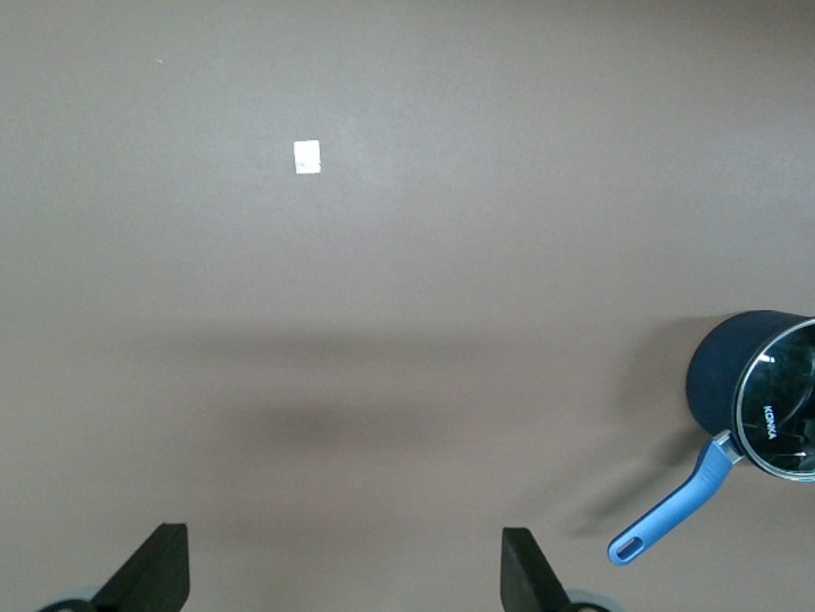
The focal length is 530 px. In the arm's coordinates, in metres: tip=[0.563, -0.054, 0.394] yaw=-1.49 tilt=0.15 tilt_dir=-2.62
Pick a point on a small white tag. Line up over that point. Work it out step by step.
Small white tag: at (308, 151)
Going straight down, the gripper lands at: (345, 310)
Error right in the picture ≈ -0.030 m
Error up in the picture ≈ 0.159 m
Picture right, in the arm's axes = (cos(yaw), sin(yaw)) = (cos(-1.49), sin(-1.49)) = (0.081, -0.997)
Picture up, in the arm's axes = (-sin(yaw), cos(yaw)) = (0.997, 0.081)
Move = error right × picture right + error up × picture up = -0.030 × (0.081, -0.997) + 0.159 × (0.997, 0.081) = (0.156, 0.043) m
Target = tip + move = (0.563, -0.054) + (0.156, 0.043) = (0.719, -0.011) m
Length of the move = √(0.156² + 0.043²) = 0.162 m
Already lined up (within 0.02 m)? 0.162 ≥ 0.02, so no
